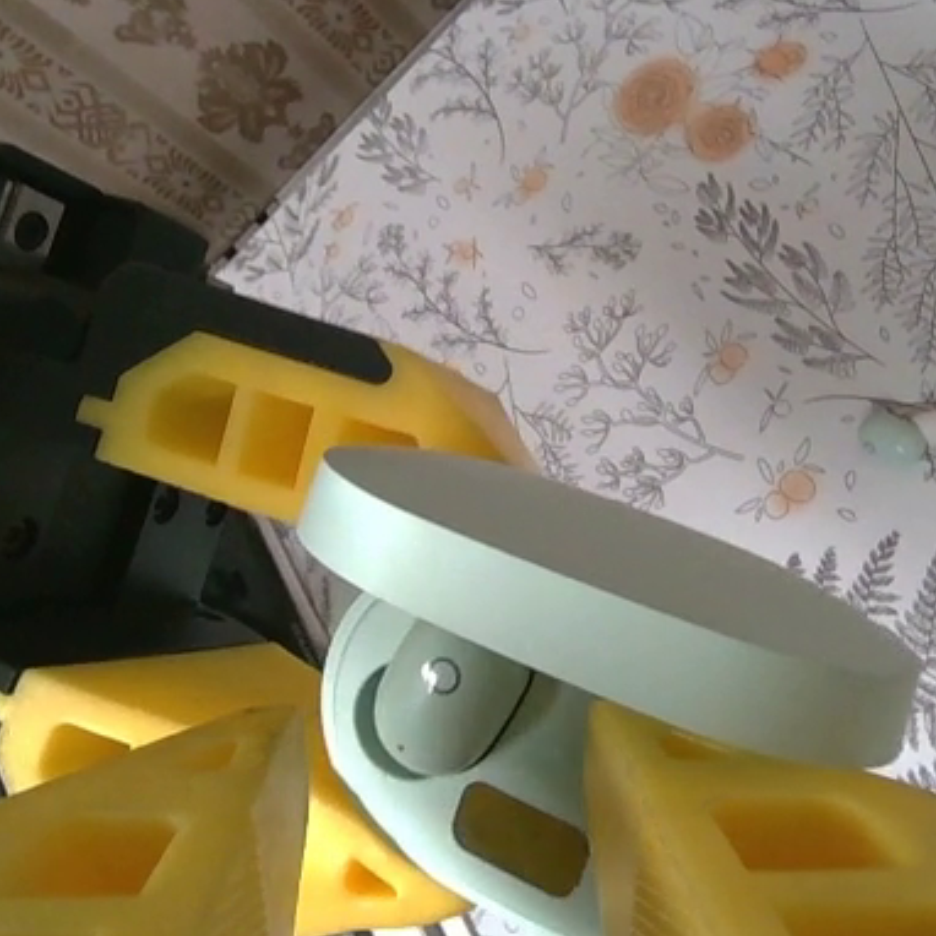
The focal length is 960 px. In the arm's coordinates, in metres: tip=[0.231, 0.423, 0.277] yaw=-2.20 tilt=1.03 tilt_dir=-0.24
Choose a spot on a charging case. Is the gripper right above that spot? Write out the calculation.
Charging case: at (630, 608)
Where the gripper would land: (506, 756)
Gap right in the image ≈ 0.025 m
Gap up in the image ≈ 0.008 m
Image right, in the arm's axes = (cos(yaw), sin(yaw)) = (cos(-2.20), sin(-2.20)) = (-0.589, -0.808)
Image up, in the arm's axes = (-sin(yaw), cos(yaw)) = (0.808, -0.589)
Move = gap right × image right + gap up × image up = 0.025 × (-0.589, -0.808) + 0.008 × (0.808, -0.589) = (-0.008, -0.025) m
New position = tip + move = (0.231, 0.423) + (-0.008, -0.025) = (0.223, 0.398) m
Length of the move = √((-0.008)² + (-0.025)²) = 0.026 m
Lined up (within 0.02 m)? 0.026 ≥ 0.02, so no
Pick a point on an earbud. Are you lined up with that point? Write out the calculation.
Earbud: at (452, 694)
Where the gripper would land: (506, 756)
Gap right in the image ≈ -0.003 m
Gap up in the image ≈ 0.006 m
Image right, in the arm's axes = (cos(yaw), sin(yaw)) = (cos(-2.20), sin(-2.20)) = (-0.589, -0.808)
Image up, in the arm's axes = (-sin(yaw), cos(yaw)) = (0.808, -0.589)
Move = gap right × image right + gap up × image up = -0.003 × (-0.589, -0.808) + 0.006 × (0.808, -0.589) = (0.007, -0.001) m
New position = tip + move = (0.231, 0.423) + (0.007, -0.001) = (0.238, 0.422) m
Length of the move = √(0.007² + (-0.001)²) = 0.007 m
Lined up (within 0.02 m)? 0.007 < 0.02, so yes
